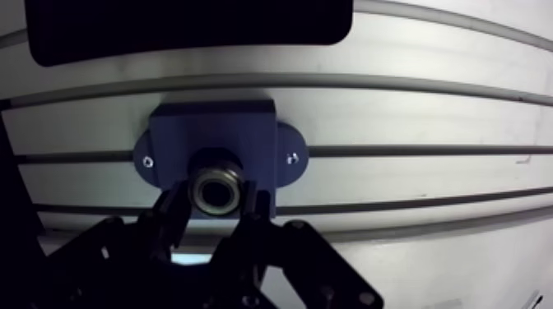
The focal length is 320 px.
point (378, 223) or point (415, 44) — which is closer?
point (415, 44)

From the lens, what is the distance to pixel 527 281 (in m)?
0.315

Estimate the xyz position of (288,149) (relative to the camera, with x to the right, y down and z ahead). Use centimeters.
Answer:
(1.0, -0.8, 20.4)

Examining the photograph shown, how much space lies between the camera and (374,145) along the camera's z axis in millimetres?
222

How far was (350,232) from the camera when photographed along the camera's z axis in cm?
25.3

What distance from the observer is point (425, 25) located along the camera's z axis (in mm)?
175

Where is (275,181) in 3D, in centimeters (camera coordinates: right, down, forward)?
(0.1, 1.1, 19.7)

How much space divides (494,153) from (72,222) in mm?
379

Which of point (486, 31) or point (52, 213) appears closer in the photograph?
point (486, 31)

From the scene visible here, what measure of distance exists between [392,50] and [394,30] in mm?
13

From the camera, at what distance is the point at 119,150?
20.8 cm

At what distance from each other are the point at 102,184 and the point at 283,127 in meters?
0.147

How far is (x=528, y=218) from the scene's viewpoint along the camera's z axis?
258 millimetres

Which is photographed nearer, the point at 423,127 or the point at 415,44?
the point at 415,44

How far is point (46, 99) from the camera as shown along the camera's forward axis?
18.9 cm

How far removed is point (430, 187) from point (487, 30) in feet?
0.444

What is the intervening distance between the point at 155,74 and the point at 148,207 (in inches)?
4.38

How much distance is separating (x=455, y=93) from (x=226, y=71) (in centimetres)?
16.4

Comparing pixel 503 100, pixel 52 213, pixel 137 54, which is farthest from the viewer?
pixel 52 213

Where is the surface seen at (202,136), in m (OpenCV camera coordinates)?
(-0.041, -0.016, 0.181)

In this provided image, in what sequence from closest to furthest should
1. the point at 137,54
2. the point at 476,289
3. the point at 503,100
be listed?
1. the point at 137,54
2. the point at 503,100
3. the point at 476,289

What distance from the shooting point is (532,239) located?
0.271 m

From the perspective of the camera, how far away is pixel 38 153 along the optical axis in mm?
204
